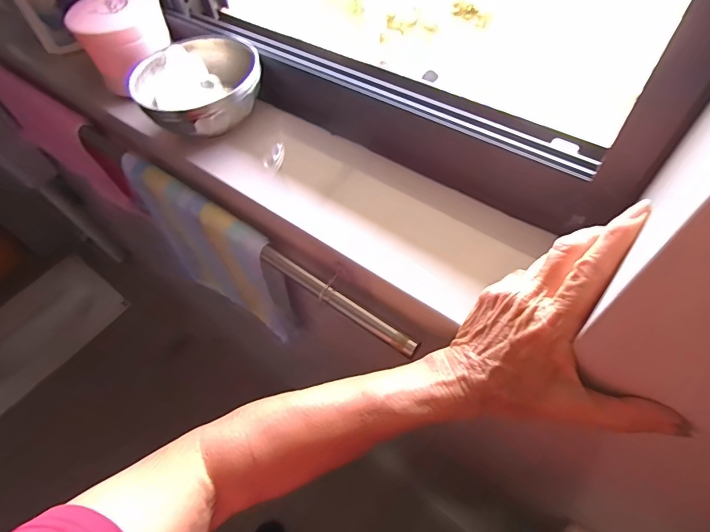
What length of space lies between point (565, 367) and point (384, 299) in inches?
6.78

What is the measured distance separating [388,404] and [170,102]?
41.3cm

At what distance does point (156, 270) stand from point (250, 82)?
1.464 metres

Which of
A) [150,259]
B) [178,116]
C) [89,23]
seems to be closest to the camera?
[178,116]

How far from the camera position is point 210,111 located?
406mm

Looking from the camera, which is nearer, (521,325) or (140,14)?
(521,325)

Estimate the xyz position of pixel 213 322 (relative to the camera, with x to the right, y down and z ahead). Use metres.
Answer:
(-0.609, 0.242, 1.718)

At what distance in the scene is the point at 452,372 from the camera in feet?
0.899

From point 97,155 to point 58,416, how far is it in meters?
1.479

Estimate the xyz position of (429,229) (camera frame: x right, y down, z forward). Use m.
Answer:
(0.118, -0.058, 0.636)

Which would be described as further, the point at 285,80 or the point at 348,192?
the point at 348,192

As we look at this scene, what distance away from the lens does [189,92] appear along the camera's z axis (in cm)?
44.5

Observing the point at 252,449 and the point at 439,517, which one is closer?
the point at 252,449

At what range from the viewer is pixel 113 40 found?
0.463 m

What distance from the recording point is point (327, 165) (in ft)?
1.820

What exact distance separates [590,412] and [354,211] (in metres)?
0.431

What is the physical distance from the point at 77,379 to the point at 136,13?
5.254 ft

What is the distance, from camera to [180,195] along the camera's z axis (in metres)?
0.467

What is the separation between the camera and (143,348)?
1.715 metres

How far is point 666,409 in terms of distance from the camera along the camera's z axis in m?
0.219

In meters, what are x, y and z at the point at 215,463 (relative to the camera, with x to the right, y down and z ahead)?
(-0.093, 0.131, 0.266)

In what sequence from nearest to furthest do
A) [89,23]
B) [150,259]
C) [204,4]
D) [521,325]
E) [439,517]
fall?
[521,325] < [89,23] < [204,4] < [439,517] < [150,259]

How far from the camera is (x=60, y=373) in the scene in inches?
60.44
